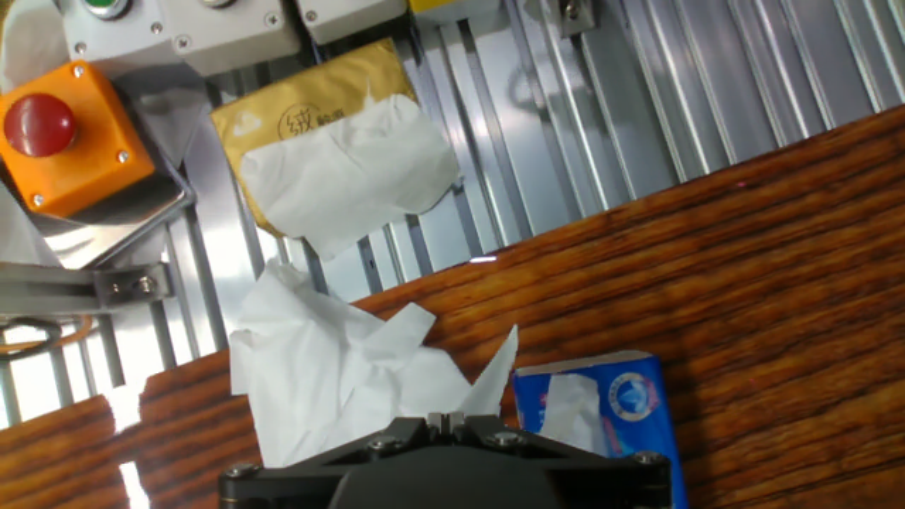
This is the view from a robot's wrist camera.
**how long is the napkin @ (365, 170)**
Approx. 129 mm

